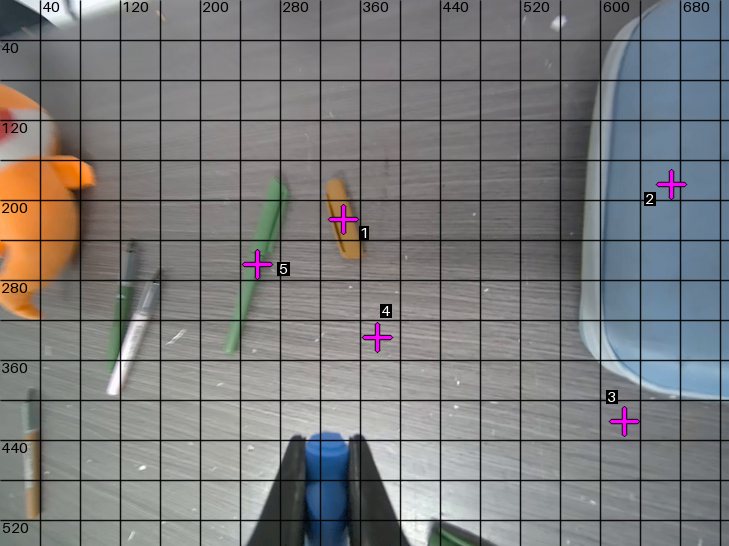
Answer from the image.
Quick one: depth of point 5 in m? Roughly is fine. 0.24 meters
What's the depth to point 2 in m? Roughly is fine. 0.16 meters
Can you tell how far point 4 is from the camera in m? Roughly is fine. 0.22 meters
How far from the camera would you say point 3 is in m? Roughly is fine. 0.18 meters
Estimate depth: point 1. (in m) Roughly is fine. 0.22 meters
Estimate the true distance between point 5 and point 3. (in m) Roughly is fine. 0.25 meters
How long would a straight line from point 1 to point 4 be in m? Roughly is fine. 0.08 meters
